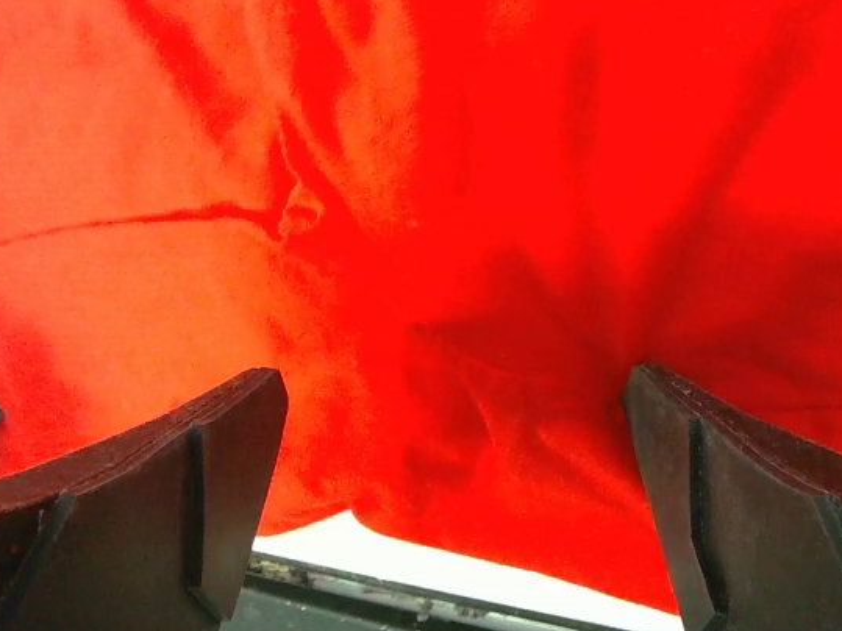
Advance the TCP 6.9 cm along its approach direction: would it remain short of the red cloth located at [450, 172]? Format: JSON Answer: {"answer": false}
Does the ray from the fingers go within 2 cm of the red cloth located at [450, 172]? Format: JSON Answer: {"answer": false}
